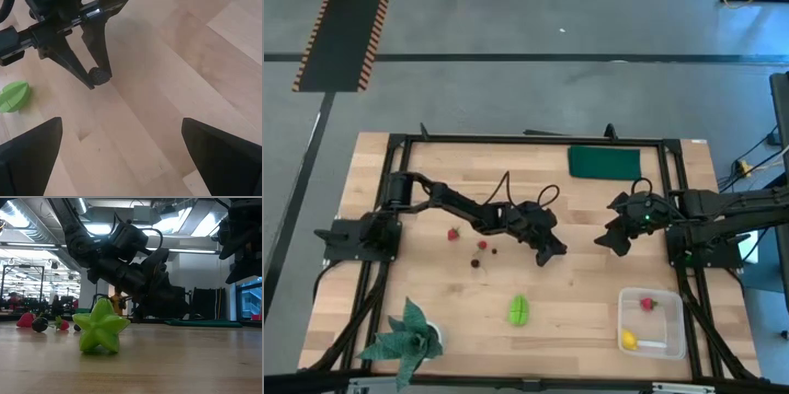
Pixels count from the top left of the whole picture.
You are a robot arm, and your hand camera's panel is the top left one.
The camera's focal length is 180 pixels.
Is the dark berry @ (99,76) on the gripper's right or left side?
The answer is left.

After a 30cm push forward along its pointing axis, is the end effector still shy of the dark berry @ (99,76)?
Nope.

